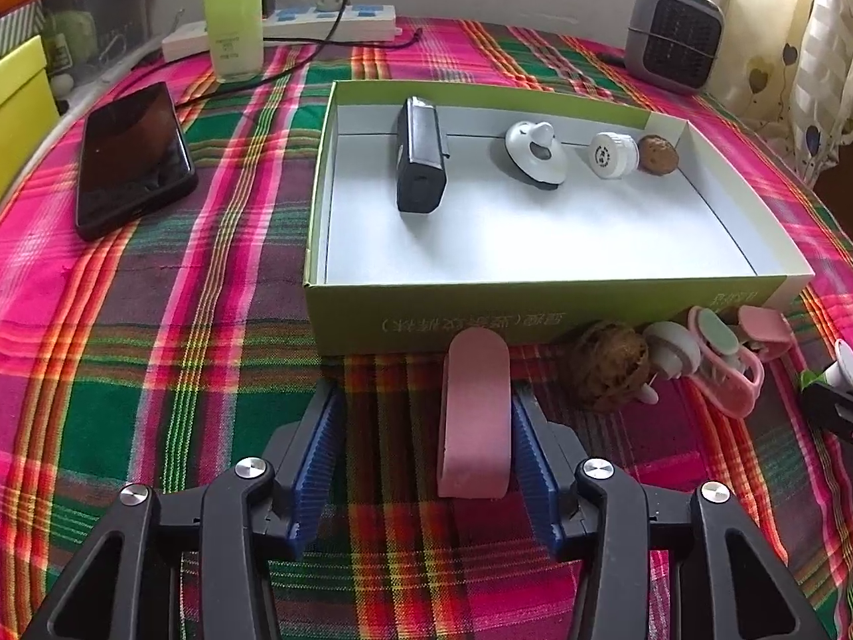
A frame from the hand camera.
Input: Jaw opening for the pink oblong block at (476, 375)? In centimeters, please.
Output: 1.8 cm.
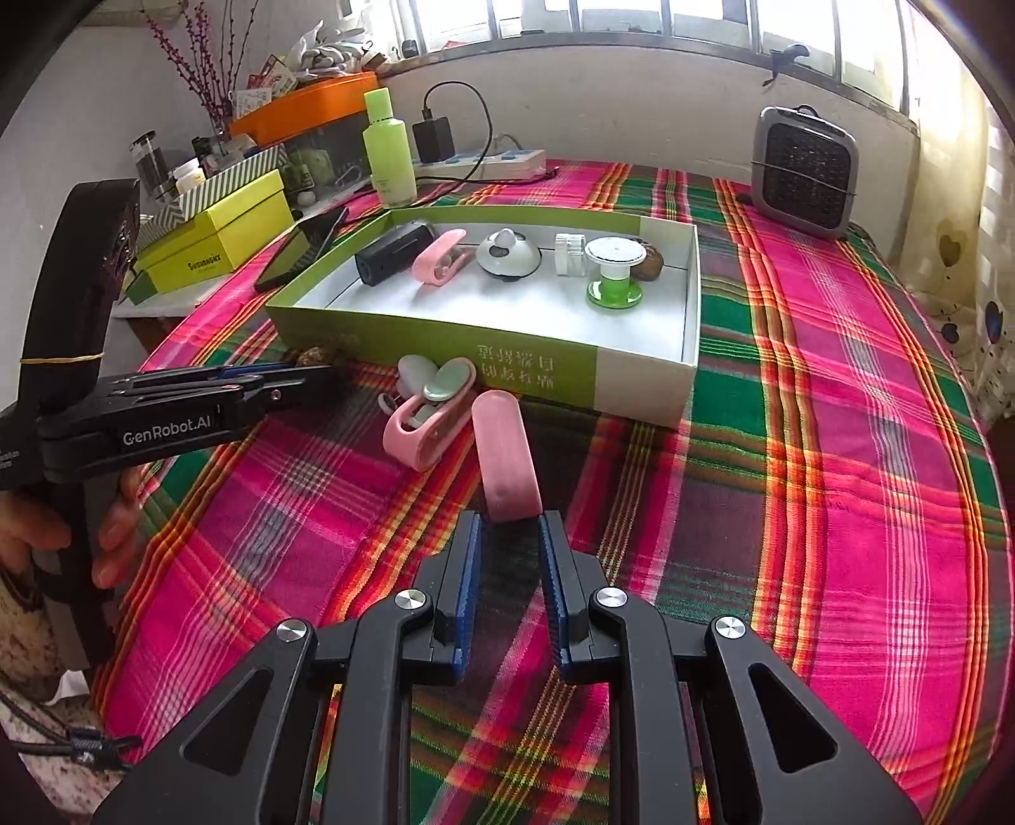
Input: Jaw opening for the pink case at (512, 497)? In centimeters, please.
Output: 1.7 cm.
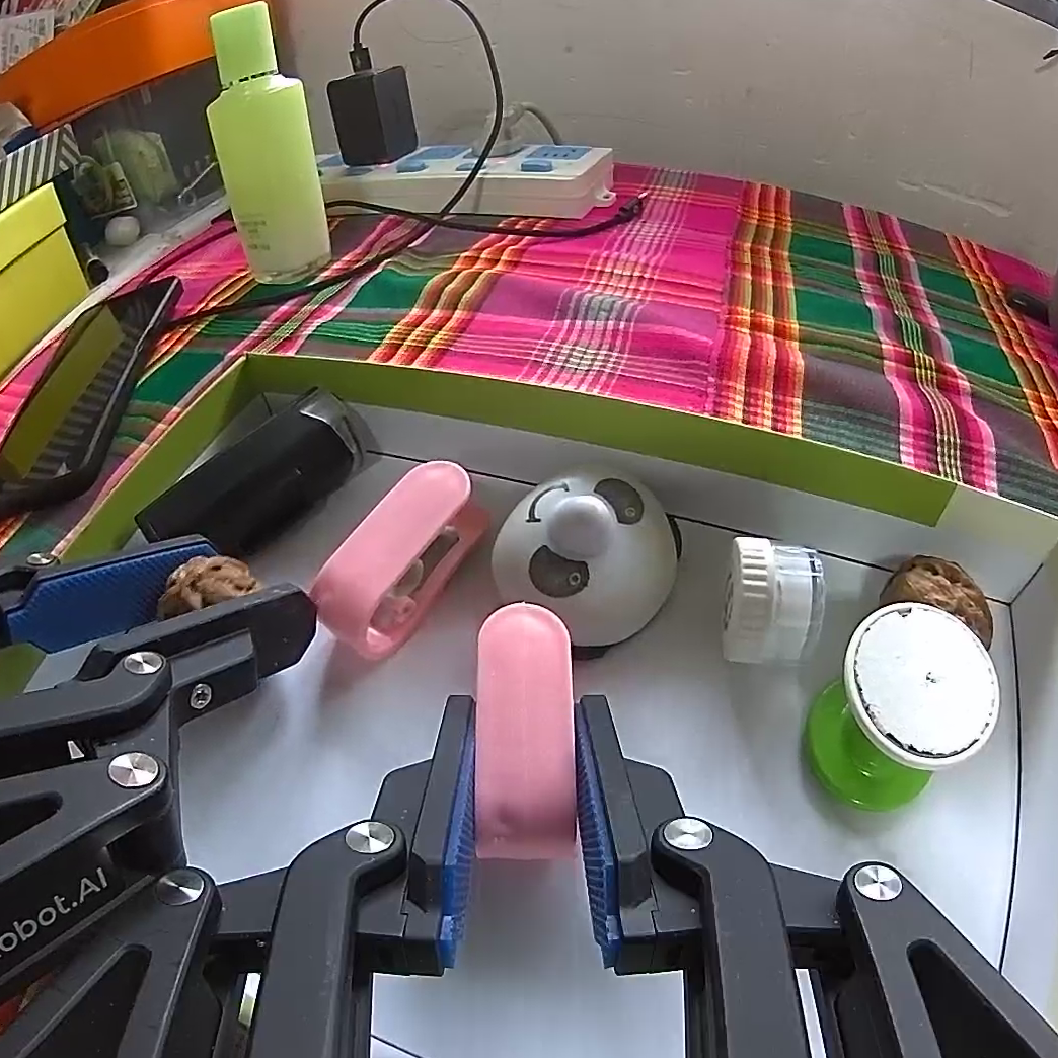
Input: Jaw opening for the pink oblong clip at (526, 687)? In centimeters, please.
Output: 1.7 cm.
